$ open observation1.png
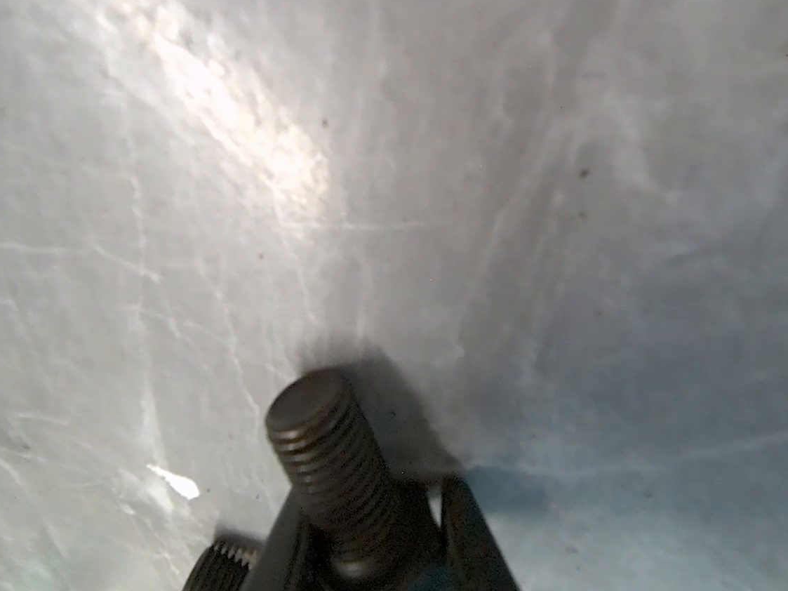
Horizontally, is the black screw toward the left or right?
left
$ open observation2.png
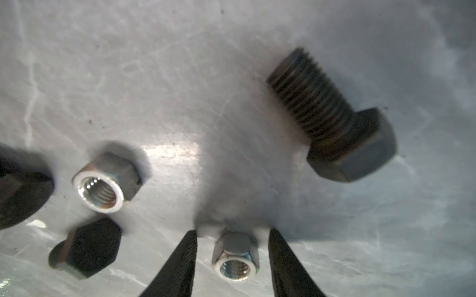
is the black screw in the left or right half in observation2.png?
right
